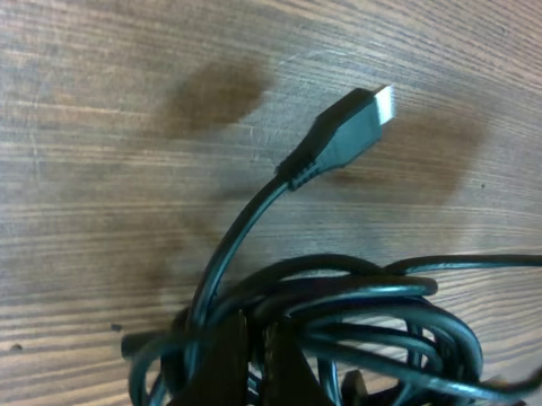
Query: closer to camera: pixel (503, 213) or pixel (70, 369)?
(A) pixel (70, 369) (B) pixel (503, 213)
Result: (A) pixel (70, 369)
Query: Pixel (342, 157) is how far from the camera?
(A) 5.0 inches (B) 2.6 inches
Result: (A) 5.0 inches
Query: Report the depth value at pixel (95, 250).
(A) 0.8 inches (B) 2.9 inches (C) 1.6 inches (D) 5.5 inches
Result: (D) 5.5 inches
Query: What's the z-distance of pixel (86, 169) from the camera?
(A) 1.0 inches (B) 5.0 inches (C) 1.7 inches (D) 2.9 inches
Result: (B) 5.0 inches
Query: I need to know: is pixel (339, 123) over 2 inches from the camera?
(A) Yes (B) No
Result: (A) Yes
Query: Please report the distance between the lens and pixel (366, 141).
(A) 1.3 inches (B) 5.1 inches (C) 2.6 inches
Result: (B) 5.1 inches
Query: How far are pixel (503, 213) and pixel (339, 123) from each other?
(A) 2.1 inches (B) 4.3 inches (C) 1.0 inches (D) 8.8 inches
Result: (D) 8.8 inches
